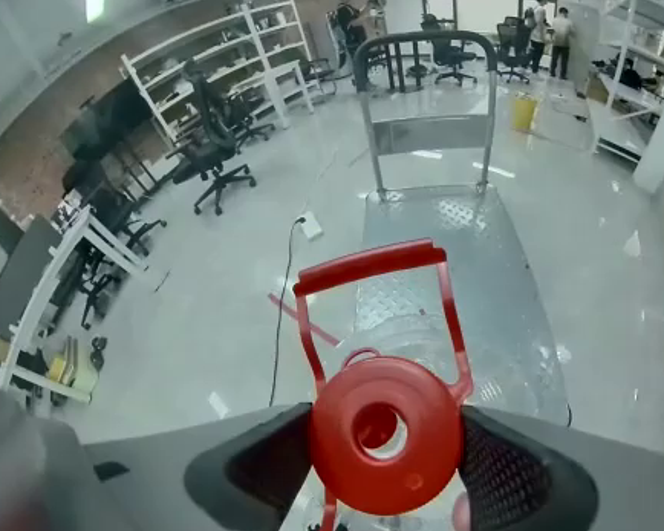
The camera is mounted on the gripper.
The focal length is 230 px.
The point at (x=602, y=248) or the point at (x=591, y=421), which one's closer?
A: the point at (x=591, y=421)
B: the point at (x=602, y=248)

A

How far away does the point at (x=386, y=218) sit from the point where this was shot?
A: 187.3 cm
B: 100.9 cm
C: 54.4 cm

B

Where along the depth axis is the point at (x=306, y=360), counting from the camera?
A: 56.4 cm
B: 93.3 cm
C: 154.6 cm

B

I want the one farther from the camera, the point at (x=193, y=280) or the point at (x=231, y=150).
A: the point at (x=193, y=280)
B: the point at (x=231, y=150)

B

